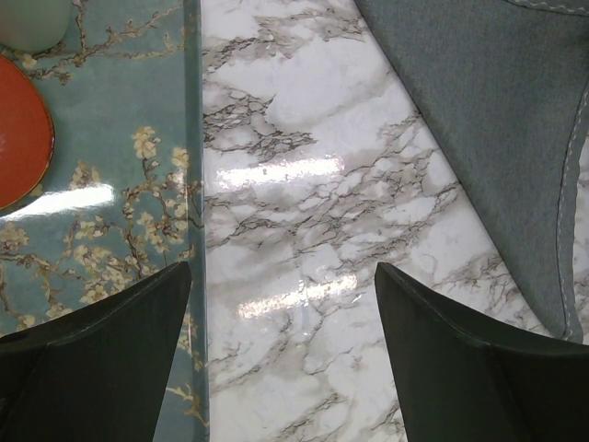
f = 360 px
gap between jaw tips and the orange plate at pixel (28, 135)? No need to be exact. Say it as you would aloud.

twenty-one centimetres

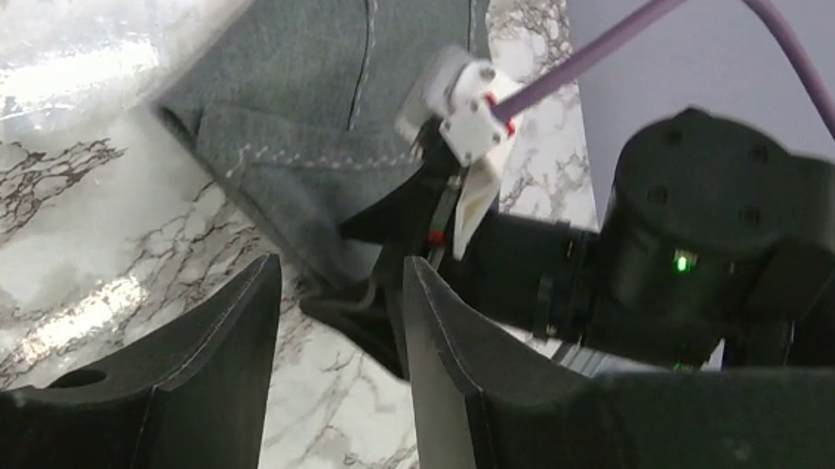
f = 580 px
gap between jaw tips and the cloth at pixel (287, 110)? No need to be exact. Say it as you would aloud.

twenty-one centimetres

